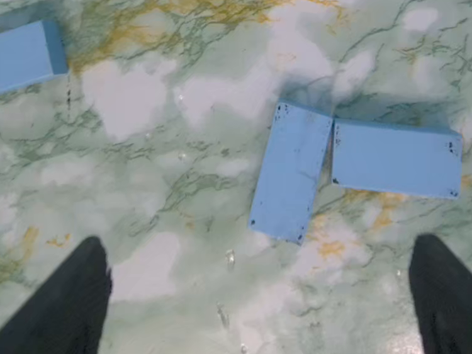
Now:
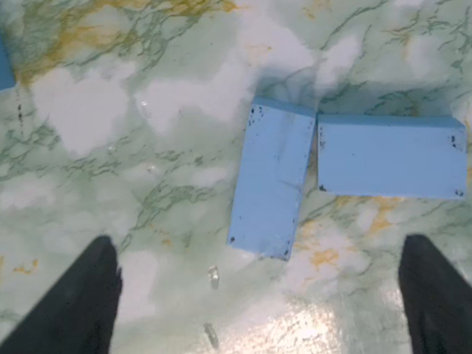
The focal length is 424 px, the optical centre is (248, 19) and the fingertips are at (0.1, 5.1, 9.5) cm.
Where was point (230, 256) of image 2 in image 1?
[246, 243]
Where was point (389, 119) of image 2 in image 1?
[396, 127]
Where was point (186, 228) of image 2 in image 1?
[209, 213]
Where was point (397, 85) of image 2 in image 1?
[403, 98]
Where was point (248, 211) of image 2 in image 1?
[269, 197]
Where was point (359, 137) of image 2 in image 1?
[369, 139]
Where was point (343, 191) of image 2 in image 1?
[354, 186]
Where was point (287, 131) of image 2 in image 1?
[308, 127]
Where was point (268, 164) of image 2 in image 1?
[289, 156]
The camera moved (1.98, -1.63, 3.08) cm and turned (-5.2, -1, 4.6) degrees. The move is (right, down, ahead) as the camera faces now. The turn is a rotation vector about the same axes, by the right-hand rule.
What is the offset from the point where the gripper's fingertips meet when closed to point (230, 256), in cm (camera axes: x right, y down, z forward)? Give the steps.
Same point in image 1: (246, 243)
Lens distortion: small
Without the rotation = (246, 243) rotated by (5.2, 1, -4.6) degrees = (269, 195)
Disparity in y = 195 - 256 = -61 px
Pixels from centre = 195 - 19 = 176 px
Depth = (focal length · move down - pixels from centre · move ahead) / disparity = (424 · (-1.63) - 176 · 3.08) / (-61) = (-691.12 - 542.08) / (-61) = -1233.2 / (-61) = 20.2 cm
Right of the camera ≈ -0.9 cm
Down from the camera ≈ 10.6 cm
From the fingertips = (right, down, depth) - fingertips = (-0.9, 10.6, 20.2) - (0.1, 5.1, 9.5) = (-1.0, 5.5, 10.7) cm
Between the fingers? no
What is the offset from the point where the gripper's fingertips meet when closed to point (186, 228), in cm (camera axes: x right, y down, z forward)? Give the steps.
Same point in image 1: (209, 213)
Lens distortion: small
Without the rotation = (209, 213) rotated by (5.2, 1, -4.6) degrees = (231, 170)
Disparity in y = 170 - 228 = -58 px
Pixels from centre = 170 - 19 = 151 px
Depth = (focal length · move down - pixels from centre · move ahead) / disparity = (424 · (-1.63) - 151 · 3.08) / (-58) = (-691.12 - 465.08) / (-58) = -1156.2 / (-58) = 19.9 cm
Right of the camera ≈ -2.9 cm
Down from the camera ≈ 9.2 cm
From the fingertips = (right, down, depth) - fingertips = (-2.9, 9.2, 19.9) - (0.1, 5.1, 9.5) = (-3.0, 4.1, 10.4) cm
Between the fingers? no
